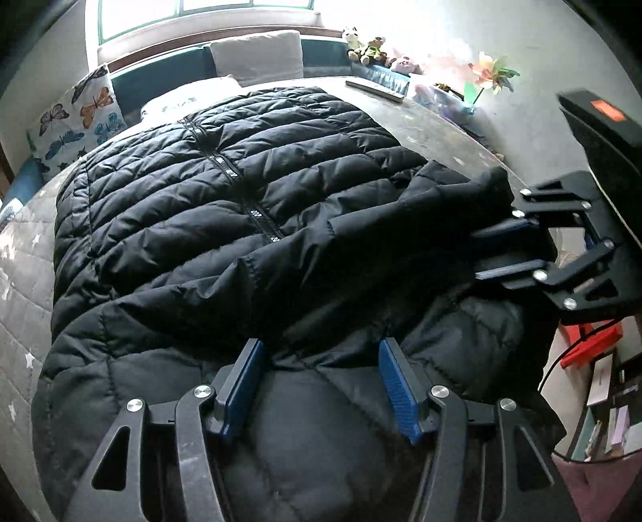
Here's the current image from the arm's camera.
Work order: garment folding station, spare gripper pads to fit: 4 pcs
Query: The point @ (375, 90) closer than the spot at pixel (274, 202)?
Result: no
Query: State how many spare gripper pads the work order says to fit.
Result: The work order says to fit 4 spare gripper pads.
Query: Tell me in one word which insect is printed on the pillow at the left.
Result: Butterfly
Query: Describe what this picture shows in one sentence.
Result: A black quilted puffer jacket lies spread on a bed, with black gripper jaws with blue pads reaching in from the bottom and right, and pillows and soft toys in the background.
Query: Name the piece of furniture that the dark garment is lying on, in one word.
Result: Bed
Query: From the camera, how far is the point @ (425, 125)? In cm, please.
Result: 42.9
